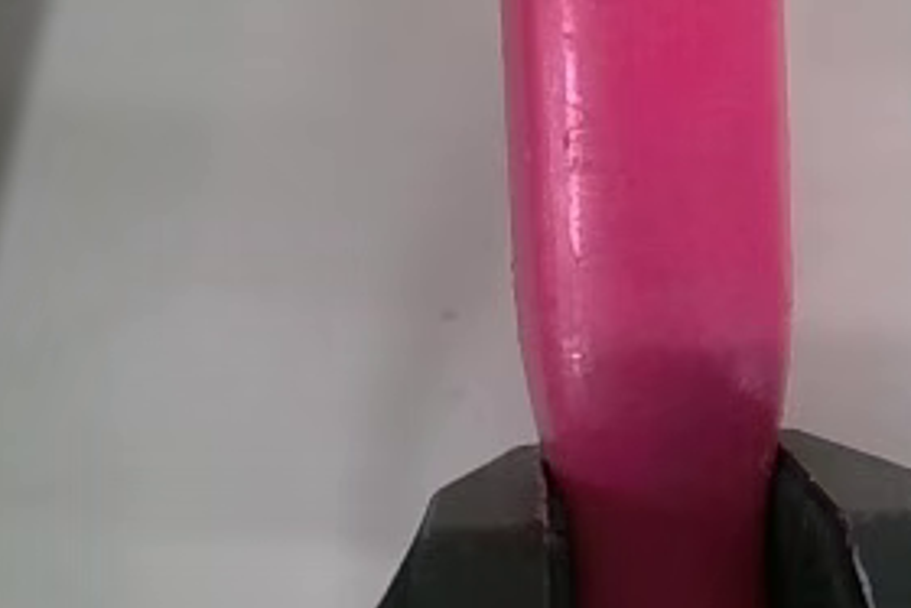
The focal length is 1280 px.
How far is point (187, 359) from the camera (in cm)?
11.6
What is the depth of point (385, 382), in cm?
11.4
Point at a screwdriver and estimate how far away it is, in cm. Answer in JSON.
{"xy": [642, 248], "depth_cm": 8.5}
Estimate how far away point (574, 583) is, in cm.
8.7
